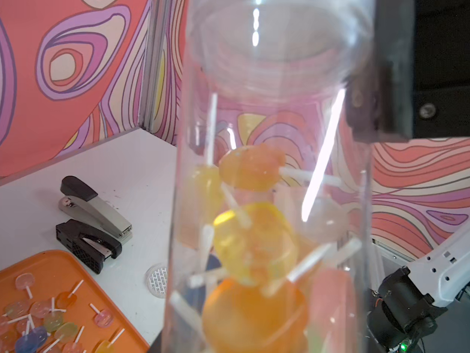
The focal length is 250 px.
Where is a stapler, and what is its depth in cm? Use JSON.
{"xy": [90, 243], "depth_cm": 42.1}
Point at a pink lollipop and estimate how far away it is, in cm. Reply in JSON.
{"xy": [26, 279], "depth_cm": 36.0}
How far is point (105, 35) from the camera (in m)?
0.605
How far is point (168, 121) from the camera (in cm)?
83.9
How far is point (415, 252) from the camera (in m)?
0.733
